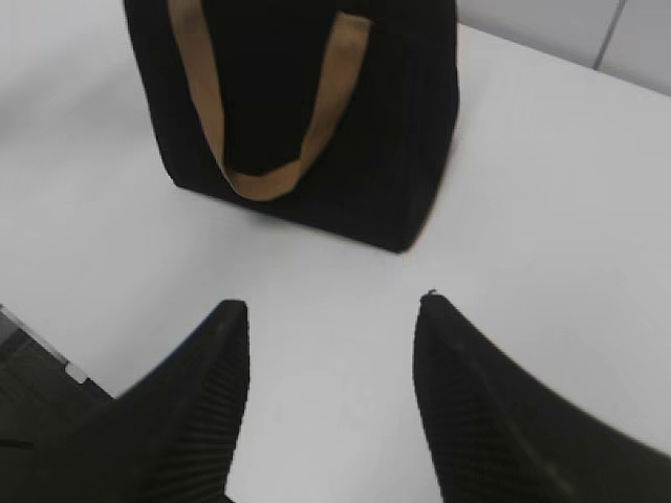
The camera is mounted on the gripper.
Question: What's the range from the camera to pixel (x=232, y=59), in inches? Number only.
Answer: 15

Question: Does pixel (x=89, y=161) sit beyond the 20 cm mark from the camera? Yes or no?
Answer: Yes

